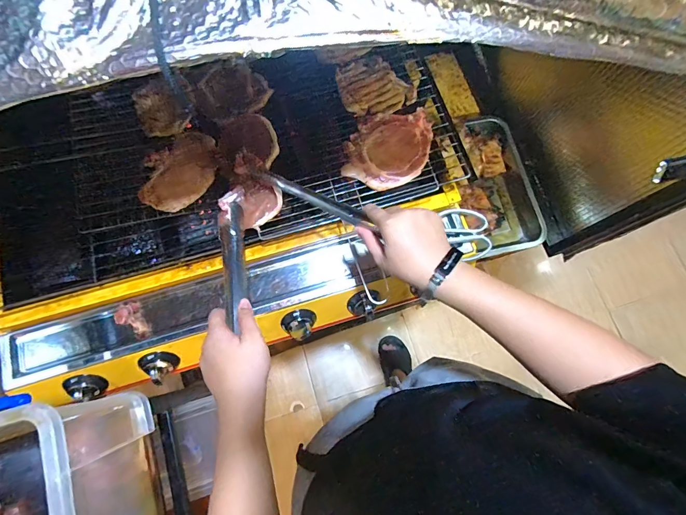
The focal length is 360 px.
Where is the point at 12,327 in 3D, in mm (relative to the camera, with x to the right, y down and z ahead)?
(-504, 107, 548)

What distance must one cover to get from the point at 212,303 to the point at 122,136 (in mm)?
304

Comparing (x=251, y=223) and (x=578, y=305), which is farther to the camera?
(x=578, y=305)

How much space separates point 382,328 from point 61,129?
1129 mm

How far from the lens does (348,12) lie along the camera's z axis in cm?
29.0

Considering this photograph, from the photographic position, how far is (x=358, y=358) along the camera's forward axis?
136.6cm

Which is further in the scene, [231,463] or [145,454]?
[145,454]

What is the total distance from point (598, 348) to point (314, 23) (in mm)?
392

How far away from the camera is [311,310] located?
0.611 m

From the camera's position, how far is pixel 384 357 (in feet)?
4.359

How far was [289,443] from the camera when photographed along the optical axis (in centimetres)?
127.9

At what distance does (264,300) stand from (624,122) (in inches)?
25.85

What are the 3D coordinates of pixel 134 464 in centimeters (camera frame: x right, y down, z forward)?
(-28.3, 28.0, 48.8)

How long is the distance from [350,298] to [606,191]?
0.502 metres

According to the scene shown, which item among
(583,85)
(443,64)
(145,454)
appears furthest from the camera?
(443,64)

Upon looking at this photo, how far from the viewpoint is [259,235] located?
1.829 feet

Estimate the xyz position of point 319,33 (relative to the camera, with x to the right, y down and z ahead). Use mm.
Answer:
(-19, -179, 288)

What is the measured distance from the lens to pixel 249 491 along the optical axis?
13.68 inches

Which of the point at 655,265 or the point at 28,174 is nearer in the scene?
the point at 28,174

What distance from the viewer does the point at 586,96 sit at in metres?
0.629

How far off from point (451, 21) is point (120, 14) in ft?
0.859

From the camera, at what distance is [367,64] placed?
2.011 feet

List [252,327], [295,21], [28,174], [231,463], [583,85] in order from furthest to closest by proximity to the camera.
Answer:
[583,85]
[28,174]
[252,327]
[231,463]
[295,21]
